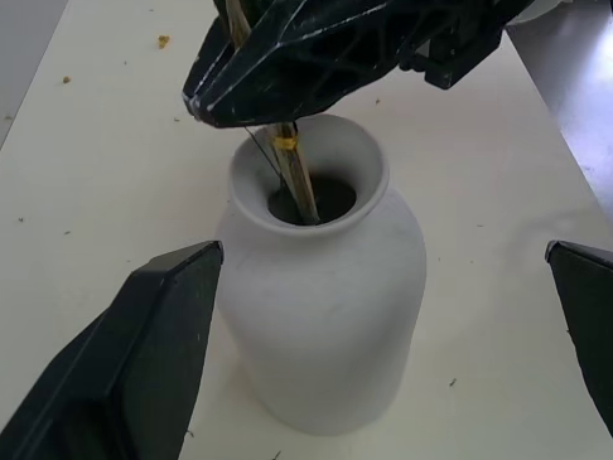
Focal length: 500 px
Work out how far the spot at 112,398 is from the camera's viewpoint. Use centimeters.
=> 6.0 centimeters.
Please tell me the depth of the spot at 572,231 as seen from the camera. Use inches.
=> 11.1 inches.
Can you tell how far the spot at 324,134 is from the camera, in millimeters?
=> 150 millimeters.
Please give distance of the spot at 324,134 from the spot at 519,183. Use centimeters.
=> 20.3 centimeters.
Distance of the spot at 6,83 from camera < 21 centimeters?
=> Nope.
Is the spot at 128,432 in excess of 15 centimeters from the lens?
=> Nope.
